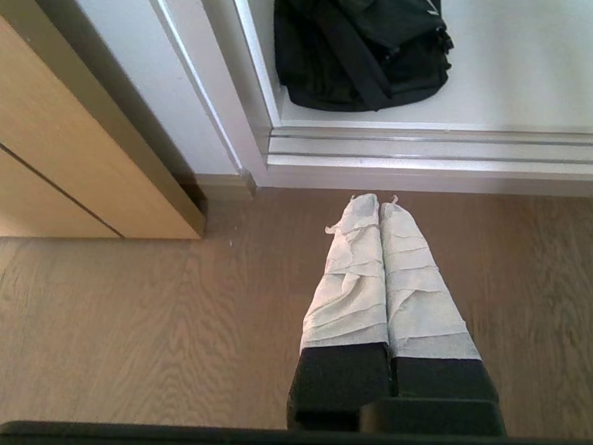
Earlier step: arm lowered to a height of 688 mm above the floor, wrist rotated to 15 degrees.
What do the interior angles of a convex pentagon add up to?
The interior angles of a convex pentagon add up to 540 degrees.
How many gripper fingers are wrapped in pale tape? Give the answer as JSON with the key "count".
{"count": 2}
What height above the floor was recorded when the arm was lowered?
688 mm
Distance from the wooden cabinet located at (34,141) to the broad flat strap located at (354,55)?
Somewhere around 50.0 cm.
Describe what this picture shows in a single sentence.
A gripper with its fingers wrapped in pale tape points over a brown wood-look floor toward a black bag in a white recess, with a light wooden piece of furniture at the left.
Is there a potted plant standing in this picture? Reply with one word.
No
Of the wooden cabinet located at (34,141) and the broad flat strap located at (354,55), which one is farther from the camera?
The broad flat strap lies farther out.
